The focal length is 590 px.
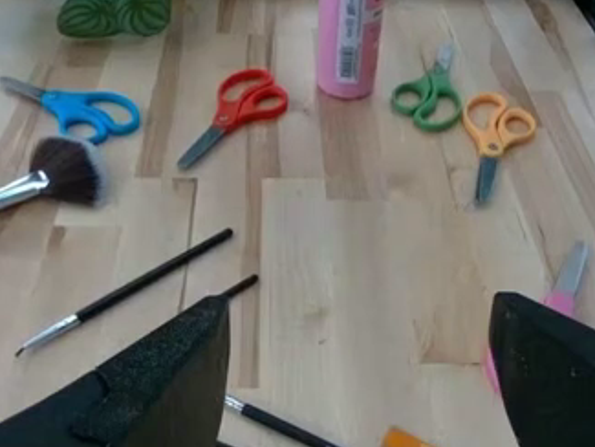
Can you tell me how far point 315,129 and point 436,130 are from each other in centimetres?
9.3

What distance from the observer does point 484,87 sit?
1.627 feet

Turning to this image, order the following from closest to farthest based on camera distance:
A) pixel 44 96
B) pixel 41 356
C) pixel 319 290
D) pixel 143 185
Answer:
pixel 41 356
pixel 319 290
pixel 143 185
pixel 44 96

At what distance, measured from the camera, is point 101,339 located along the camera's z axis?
0.327 metres

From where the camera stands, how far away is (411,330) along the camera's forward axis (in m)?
0.338

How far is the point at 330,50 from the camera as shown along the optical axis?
1.481 feet

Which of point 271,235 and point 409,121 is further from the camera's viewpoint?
point 409,121

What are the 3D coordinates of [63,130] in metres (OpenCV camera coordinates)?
(-0.171, -0.068, 0.434)

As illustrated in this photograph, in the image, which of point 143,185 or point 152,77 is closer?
point 143,185

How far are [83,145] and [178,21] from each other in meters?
0.193

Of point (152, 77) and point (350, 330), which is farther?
point (152, 77)

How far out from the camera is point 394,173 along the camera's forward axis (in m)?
0.423

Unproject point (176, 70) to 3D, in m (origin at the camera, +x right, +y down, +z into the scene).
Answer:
(-0.100, -0.128, 0.494)

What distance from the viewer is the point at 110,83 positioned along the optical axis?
0.479 meters

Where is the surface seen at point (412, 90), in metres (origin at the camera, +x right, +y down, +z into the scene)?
(0.095, -0.110, 0.487)

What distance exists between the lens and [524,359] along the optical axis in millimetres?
92

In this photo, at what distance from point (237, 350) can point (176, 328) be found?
24.2 centimetres

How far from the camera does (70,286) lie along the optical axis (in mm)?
349

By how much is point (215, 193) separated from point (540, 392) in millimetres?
332

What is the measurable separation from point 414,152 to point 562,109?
145 millimetres

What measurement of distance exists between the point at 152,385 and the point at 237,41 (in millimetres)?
493

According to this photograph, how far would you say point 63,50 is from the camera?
0.507m

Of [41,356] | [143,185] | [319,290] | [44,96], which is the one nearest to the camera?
[41,356]
